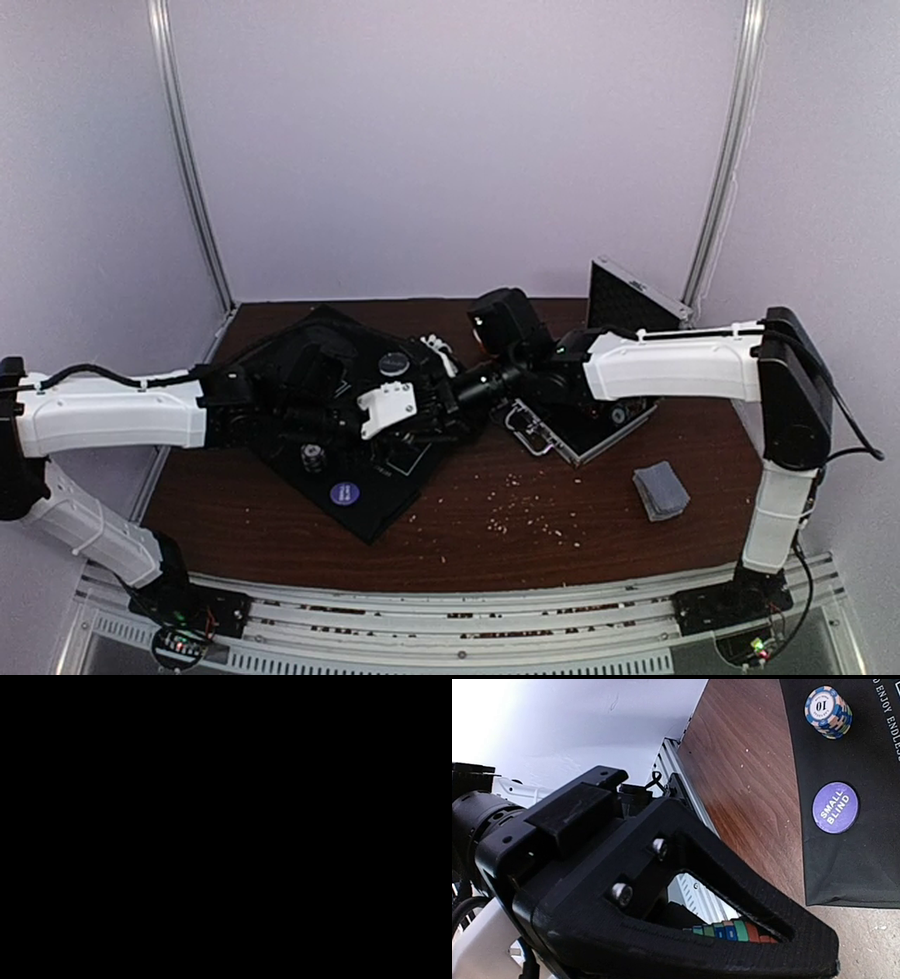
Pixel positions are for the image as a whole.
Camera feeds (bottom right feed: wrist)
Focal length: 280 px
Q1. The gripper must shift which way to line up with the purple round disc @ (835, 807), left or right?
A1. Right, judging by the image.

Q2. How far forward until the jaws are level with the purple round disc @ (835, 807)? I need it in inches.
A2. About 5.8 inches.

